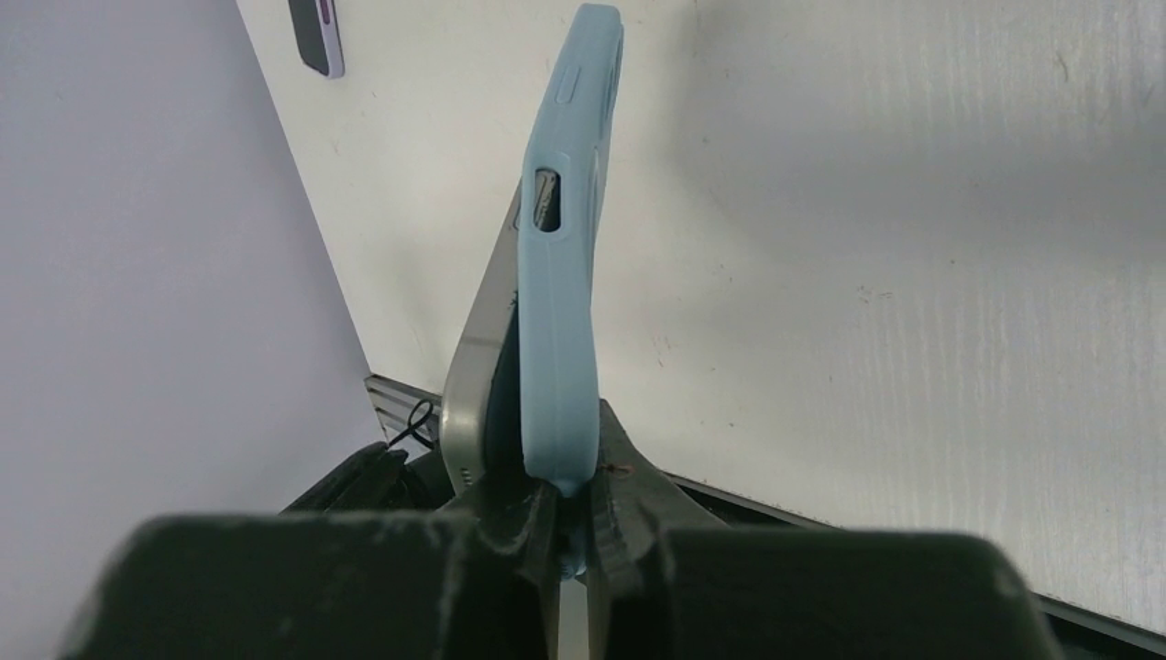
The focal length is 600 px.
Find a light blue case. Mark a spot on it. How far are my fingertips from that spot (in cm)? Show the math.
Where the fingertips would meet: pixel (578, 406), depth ~ 14.9 cm
Light blue case: pixel (568, 145), depth ~ 11.3 cm
Forward = object depth - fingertip depth = 11.3 - 14.9 = -3.6 cm
Right of the fingertips ~ -0.2 cm
Down from the fingertips ~ -5.4 cm
Straight-line distance = sqrt(forward**2 + right**2 + down**2) = sqrt((-3.6)**2 + (-0.2)**2 + (-5.4)**2) = 6.5 cm
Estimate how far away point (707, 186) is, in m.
0.244
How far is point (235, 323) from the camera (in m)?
0.700
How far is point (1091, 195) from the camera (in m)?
0.150
